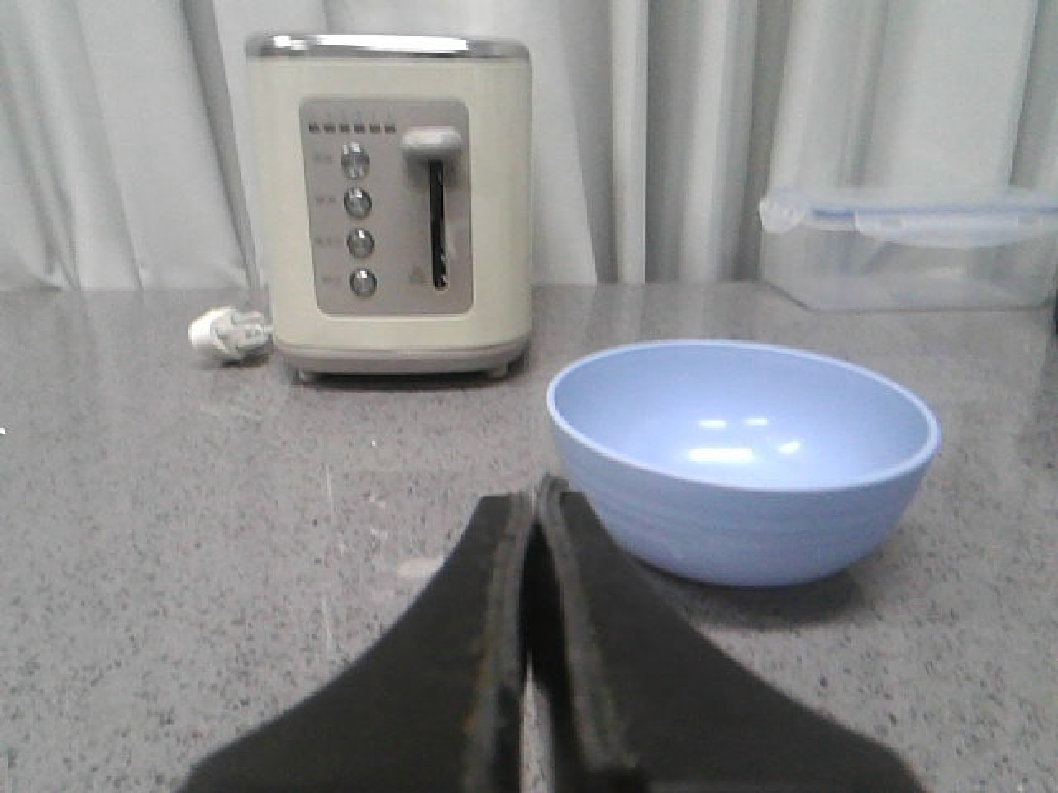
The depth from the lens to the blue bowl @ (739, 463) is 13.6 inches.
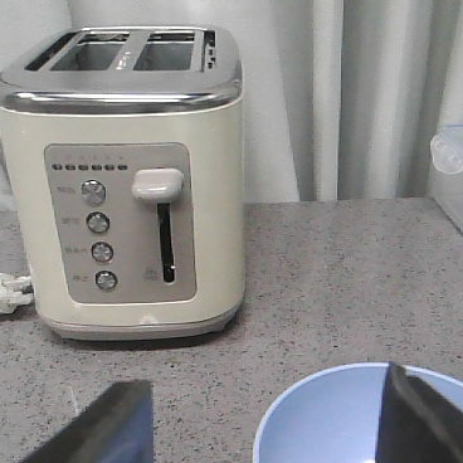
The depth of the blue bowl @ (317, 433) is 13.2 inches.
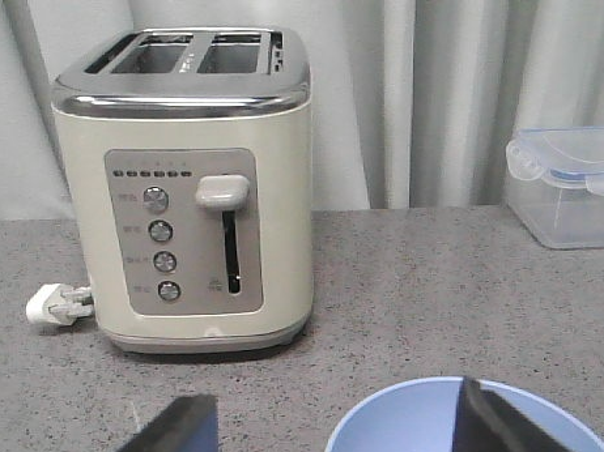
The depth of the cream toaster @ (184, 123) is 13.7 inches.
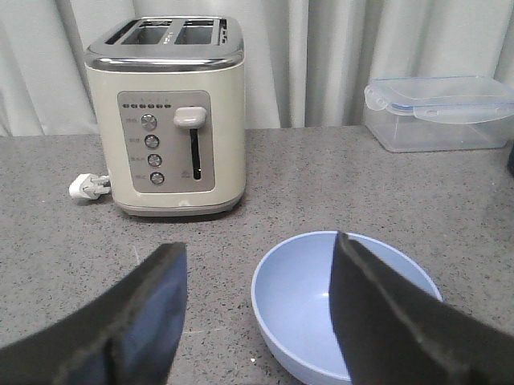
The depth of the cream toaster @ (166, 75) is 13.7 inches.
